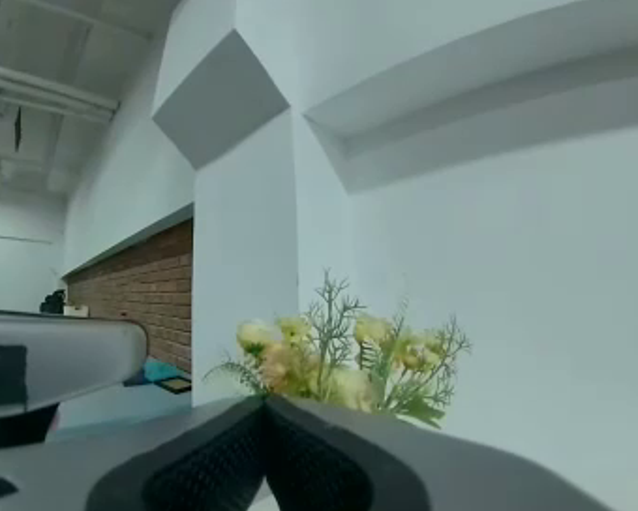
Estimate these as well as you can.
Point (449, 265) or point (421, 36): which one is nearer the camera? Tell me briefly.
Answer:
Should be point (421, 36).
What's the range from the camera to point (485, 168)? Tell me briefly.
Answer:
Depth: 50.2 cm.
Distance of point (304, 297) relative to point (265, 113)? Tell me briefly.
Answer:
Just about 40.2 cm.
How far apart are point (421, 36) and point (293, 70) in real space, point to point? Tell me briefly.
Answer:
Estimated: 28.0 cm.
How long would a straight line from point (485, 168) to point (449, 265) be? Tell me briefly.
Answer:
19.5 cm
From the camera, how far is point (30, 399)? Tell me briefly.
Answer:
5.7 cm from the camera.
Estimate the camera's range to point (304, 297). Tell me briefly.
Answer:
Depth: 49.8 cm.
